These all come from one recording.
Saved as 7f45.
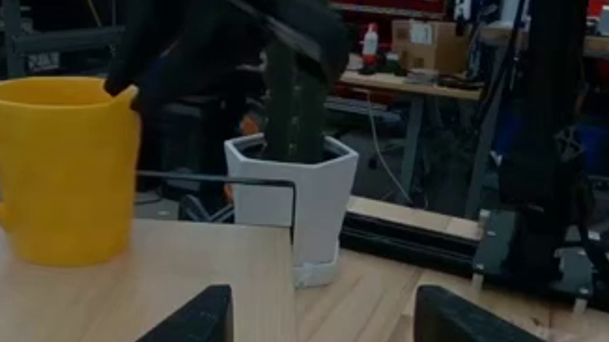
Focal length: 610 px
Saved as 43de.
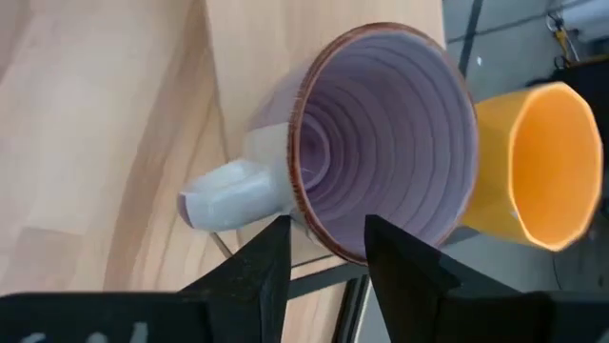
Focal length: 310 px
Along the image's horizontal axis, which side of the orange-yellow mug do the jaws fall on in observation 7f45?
right
